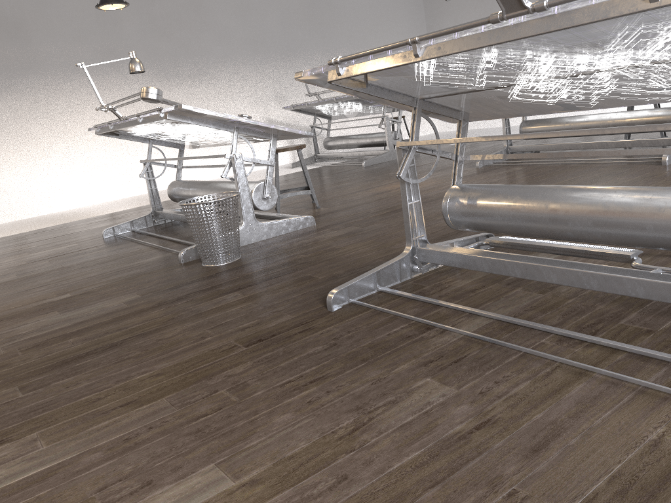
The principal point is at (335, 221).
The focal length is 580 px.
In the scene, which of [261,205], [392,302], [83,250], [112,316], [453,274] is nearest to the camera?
[392,302]

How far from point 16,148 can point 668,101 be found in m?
7.45

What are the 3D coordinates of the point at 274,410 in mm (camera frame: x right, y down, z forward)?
(-162, 501, 1537)

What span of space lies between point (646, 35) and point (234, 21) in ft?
27.3

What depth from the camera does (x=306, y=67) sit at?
980cm

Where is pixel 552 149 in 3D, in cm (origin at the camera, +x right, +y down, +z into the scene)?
(202, -67, 540)

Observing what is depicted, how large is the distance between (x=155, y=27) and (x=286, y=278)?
6684mm

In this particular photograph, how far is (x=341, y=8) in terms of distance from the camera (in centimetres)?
1014

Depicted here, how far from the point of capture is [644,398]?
1.33 meters

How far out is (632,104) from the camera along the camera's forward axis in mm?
2080

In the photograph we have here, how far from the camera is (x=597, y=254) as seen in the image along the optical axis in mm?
2193

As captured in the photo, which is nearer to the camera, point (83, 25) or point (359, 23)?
point (83, 25)

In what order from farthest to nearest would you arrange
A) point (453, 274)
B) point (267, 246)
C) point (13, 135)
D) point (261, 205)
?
point (13, 135), point (261, 205), point (267, 246), point (453, 274)

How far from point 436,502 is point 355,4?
10.2 metres

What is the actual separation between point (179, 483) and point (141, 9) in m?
8.08

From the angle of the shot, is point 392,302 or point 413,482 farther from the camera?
point 392,302

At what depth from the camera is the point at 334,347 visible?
74.1 inches

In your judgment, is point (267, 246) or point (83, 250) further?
point (83, 250)

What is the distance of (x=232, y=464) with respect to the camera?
132 cm

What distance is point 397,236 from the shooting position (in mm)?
3285

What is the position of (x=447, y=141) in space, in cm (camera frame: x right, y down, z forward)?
(41, -29, 212)

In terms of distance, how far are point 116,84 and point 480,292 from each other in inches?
282

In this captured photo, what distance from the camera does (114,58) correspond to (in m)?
7.97
